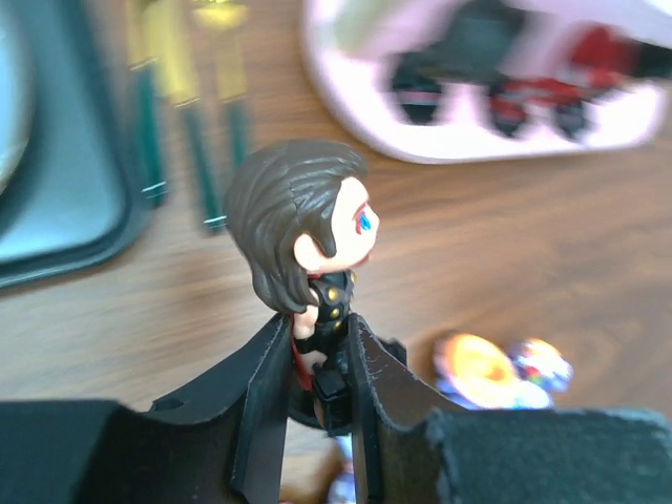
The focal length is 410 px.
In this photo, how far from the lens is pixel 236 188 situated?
114 millimetres

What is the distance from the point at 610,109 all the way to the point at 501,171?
13.9 cm

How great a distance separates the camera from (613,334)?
0.41 meters

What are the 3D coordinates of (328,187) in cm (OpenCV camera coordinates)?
(-0.4, -1.9, 11.3)

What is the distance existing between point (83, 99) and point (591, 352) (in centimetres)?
46.1

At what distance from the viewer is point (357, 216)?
118mm

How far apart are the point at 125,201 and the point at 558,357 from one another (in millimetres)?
330

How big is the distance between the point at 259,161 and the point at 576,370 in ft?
1.26

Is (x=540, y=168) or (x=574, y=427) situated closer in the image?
(x=574, y=427)

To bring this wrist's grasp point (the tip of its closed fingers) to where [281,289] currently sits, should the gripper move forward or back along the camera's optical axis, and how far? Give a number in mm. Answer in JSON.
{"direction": "back", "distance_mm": 29}

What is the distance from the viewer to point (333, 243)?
11.4 cm

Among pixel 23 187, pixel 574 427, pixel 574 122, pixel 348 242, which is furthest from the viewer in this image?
pixel 574 122

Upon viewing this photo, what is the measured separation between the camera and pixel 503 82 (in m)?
0.32

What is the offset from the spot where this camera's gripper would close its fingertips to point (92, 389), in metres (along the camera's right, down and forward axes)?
(-0.131, 0.050, 0.077)

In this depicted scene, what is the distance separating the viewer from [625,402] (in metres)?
0.41

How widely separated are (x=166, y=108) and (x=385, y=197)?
0.536 ft

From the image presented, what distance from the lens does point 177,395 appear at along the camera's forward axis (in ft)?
0.25

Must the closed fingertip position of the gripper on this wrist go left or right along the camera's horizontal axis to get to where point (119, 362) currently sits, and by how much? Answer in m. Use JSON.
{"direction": "left", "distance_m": 0.120}

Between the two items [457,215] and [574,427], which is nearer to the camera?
[574,427]

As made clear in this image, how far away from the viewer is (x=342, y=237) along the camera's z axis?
117 mm

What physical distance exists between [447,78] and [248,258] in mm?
197

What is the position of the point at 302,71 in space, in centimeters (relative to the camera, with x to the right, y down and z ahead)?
(-2.9, -13.4, 29.8)

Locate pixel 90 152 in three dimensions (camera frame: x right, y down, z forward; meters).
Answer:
(-0.147, -0.060, 0.236)

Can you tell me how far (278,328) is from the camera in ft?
0.41

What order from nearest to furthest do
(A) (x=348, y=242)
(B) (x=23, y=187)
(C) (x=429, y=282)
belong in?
(A) (x=348, y=242)
(B) (x=23, y=187)
(C) (x=429, y=282)

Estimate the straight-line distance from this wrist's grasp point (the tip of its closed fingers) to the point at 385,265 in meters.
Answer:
0.17

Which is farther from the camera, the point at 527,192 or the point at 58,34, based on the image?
the point at 527,192
